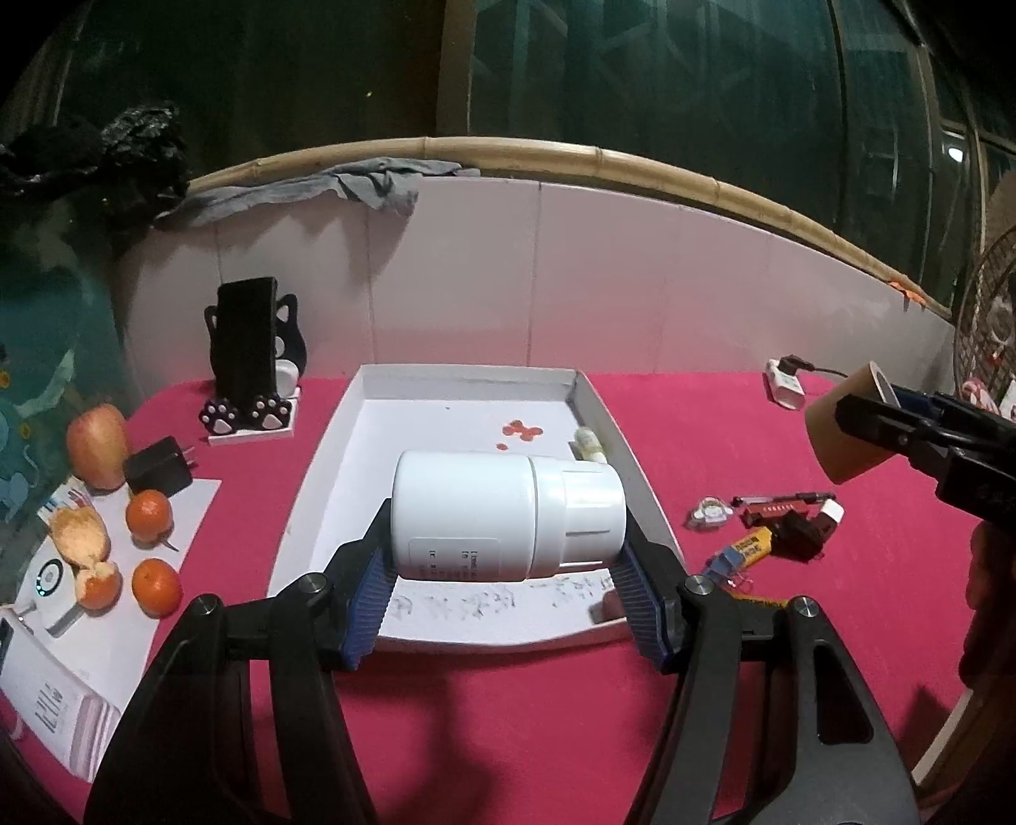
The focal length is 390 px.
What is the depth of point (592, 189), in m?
0.401
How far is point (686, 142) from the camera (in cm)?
55.7
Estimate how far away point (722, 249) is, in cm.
46.2
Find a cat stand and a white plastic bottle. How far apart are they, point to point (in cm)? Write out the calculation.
Cat stand: at (247, 373), depth ~ 33.9 cm
White plastic bottle: at (502, 514), depth ~ 8.9 cm
Offset in the image plane ~ 26.9 cm
Depth offset = 33.9 - 8.9 = 25.0 cm
Total distance = sqrt(offset in the image plane**2 + depth offset**2) = sqrt(26.9**2 + 25.0**2) = 36.7 cm
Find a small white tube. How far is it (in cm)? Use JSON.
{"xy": [588, 443], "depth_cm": 35.1}
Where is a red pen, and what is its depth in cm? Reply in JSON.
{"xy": [804, 496], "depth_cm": 30.3}
